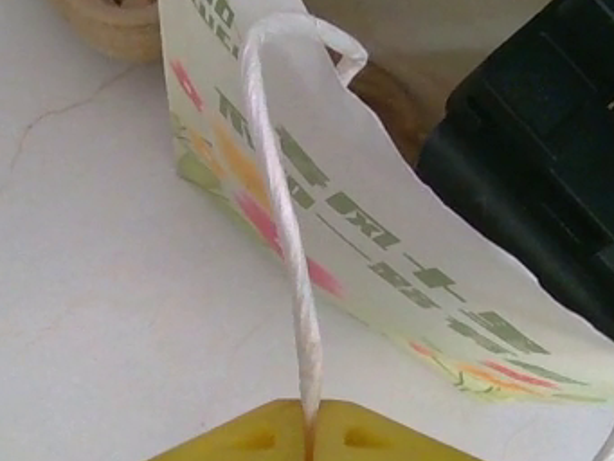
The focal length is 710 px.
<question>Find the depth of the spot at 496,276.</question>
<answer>roughly 15.1 cm</answer>
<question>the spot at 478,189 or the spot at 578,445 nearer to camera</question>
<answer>the spot at 478,189</answer>
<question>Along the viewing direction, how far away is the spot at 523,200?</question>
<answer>roughly 14.9 cm</answer>
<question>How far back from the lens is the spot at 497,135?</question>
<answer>roughly 14.5 cm</answer>
